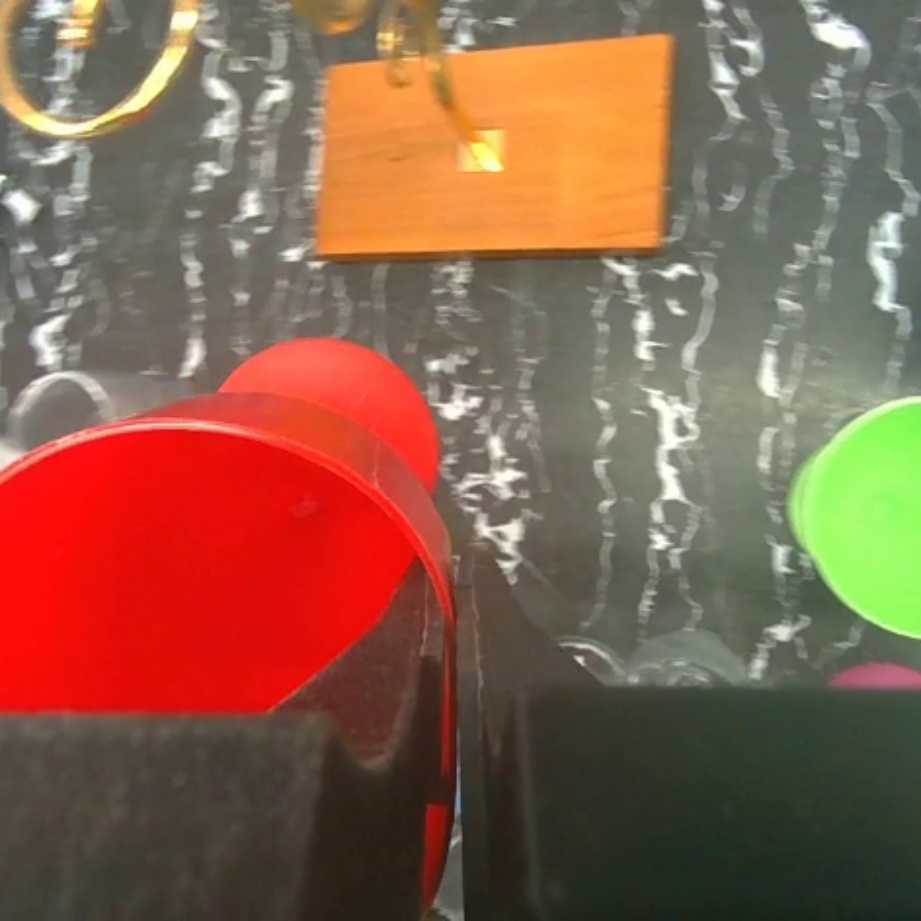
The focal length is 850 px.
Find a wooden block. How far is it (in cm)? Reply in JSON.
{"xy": [576, 96], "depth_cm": 47.9}
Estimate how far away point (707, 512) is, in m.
0.473
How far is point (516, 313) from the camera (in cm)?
50.9
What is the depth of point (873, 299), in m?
0.450
